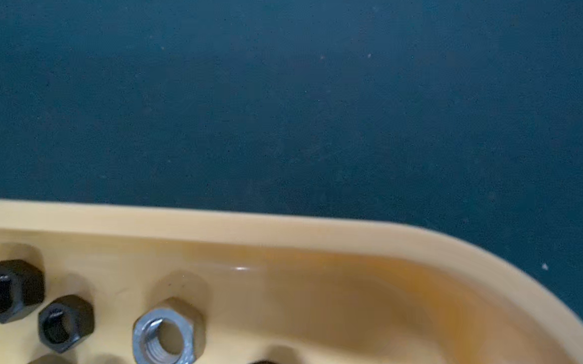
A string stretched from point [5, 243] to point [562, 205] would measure 218mm.
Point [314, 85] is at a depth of 141mm.
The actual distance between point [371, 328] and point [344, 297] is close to 14mm.
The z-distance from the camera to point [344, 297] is 125mm.
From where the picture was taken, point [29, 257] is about 129mm away.
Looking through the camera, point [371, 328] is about 124mm away.
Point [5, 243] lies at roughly 130mm from the camera.
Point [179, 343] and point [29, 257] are 74mm apart.
